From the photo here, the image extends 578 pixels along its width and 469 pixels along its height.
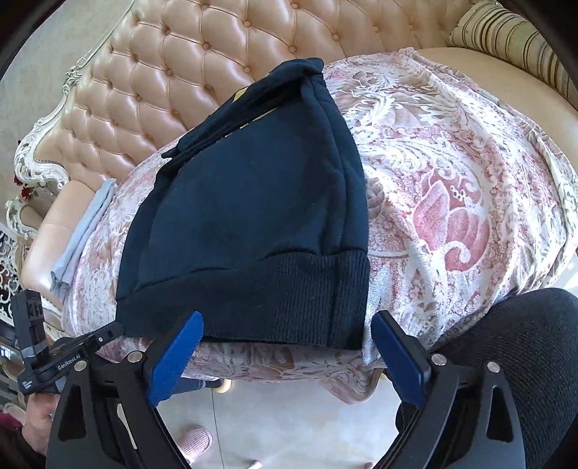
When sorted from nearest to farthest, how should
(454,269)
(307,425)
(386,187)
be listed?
(454,269) → (386,187) → (307,425)

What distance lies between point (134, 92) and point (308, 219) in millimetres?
749

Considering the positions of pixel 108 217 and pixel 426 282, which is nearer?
pixel 426 282

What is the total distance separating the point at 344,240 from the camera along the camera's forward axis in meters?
0.12

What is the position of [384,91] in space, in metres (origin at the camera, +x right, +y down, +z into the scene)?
(0.116, -0.184, 0.196)

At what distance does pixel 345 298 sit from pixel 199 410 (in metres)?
0.90

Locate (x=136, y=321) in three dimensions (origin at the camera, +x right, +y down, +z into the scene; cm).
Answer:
(-15.8, 7.9, 18.6)

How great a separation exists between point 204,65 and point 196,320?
2.205 feet

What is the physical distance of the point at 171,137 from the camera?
602 mm

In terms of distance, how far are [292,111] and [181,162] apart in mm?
201

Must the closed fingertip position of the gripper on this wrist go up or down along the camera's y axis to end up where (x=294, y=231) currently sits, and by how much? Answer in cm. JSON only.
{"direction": "up", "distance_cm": 4.5}

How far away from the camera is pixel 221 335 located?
0.418ft

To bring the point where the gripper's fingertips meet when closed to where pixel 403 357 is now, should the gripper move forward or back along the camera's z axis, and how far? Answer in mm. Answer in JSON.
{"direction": "back", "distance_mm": 59}

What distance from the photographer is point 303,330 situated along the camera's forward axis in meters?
0.10

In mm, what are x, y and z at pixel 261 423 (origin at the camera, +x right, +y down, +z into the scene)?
(-81, 584, 563)

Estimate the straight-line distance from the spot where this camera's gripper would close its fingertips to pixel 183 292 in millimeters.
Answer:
84

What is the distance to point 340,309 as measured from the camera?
0.341 ft

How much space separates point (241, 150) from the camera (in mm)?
218

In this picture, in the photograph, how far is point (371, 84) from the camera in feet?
0.72

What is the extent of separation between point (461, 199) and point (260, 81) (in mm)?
270

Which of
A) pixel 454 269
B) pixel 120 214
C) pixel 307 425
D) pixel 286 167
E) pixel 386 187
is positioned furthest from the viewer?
pixel 307 425

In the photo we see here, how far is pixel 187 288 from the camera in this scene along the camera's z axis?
0.505 ft

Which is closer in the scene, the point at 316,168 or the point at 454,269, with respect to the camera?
the point at 454,269

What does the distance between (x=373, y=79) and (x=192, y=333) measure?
1.153 ft

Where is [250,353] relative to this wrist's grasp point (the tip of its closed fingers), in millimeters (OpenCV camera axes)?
(-27, 39, 15)

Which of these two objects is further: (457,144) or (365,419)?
(365,419)

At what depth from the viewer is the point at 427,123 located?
0.14m
